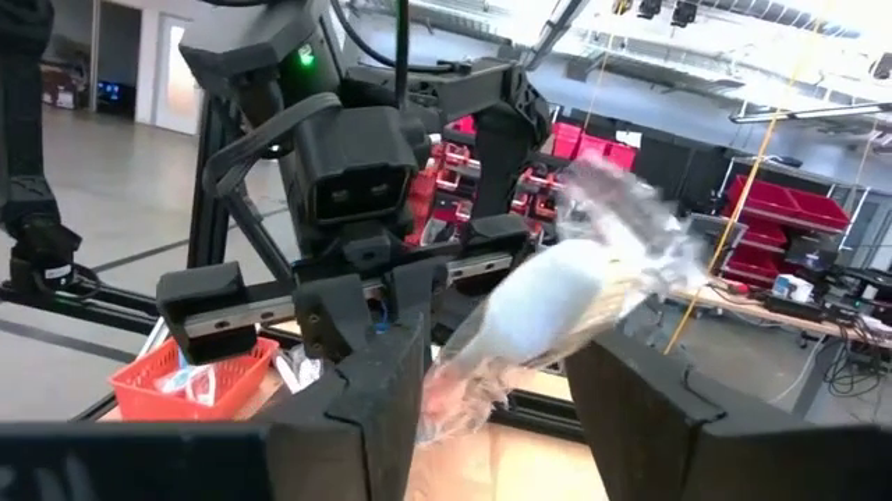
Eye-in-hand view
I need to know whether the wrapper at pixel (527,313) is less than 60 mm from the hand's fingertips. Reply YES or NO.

YES

